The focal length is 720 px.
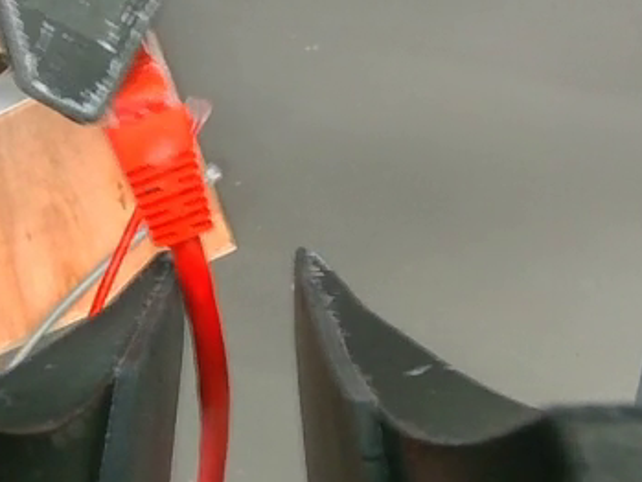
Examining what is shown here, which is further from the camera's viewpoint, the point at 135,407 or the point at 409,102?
the point at 409,102

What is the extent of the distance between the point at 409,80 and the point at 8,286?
0.302 m

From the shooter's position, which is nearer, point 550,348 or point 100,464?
point 100,464

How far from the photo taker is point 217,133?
48.7cm

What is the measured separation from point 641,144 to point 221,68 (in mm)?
272

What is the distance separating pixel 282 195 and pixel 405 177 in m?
0.079

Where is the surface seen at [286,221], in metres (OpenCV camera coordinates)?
(-0.023, -0.013, 0.462)

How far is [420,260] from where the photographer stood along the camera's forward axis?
0.443m

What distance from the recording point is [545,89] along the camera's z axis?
0.462 meters

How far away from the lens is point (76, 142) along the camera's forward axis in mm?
491

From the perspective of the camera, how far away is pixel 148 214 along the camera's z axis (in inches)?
4.63

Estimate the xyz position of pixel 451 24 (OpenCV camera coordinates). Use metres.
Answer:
(0.087, -0.146, 0.485)

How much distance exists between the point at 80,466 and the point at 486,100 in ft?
1.429

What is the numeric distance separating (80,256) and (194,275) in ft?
1.197

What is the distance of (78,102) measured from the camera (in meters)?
0.104

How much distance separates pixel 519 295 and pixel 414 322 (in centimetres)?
6.1

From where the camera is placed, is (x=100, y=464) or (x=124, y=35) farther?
(x=124, y=35)

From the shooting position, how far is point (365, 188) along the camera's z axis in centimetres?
46.1

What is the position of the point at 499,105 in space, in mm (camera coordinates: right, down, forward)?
(111, -86, 463)

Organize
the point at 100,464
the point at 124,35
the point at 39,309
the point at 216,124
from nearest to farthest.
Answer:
the point at 100,464 < the point at 124,35 < the point at 39,309 < the point at 216,124

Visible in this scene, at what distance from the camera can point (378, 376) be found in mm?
88

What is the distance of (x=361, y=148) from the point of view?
0.469 metres

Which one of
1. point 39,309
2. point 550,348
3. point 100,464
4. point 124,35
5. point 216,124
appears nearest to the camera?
point 100,464
